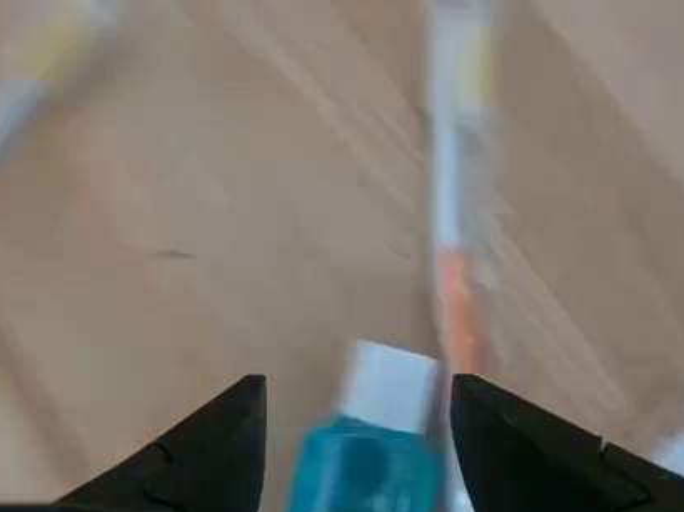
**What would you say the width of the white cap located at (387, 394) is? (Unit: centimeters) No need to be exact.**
2 cm

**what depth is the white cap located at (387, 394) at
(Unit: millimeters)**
133 mm

